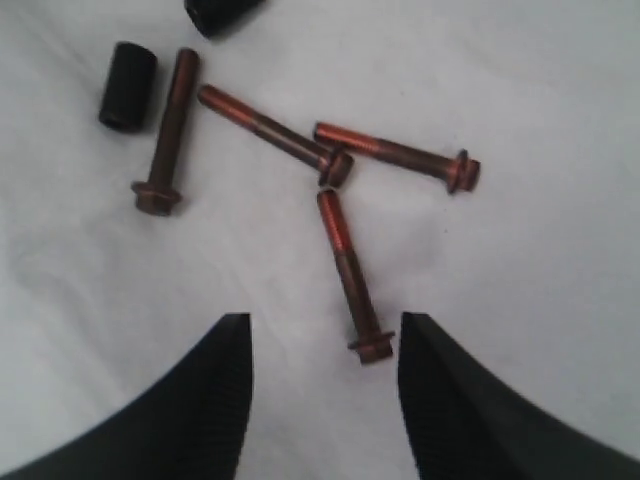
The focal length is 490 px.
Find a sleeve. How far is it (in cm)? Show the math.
Location: (128, 84)
Endpoints: (118, 131), (139, 46)
Size in pixels = √((139 − 118)² + (131 − 46)²) = 88 px
Actual size ≈ 3.3 cm
Depth = focal length × actual size ÷ size in pixels = 490 × 3.3 ÷ 88 = 18.4 cm
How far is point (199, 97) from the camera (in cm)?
19.1
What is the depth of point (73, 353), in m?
0.180
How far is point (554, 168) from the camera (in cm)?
21.0
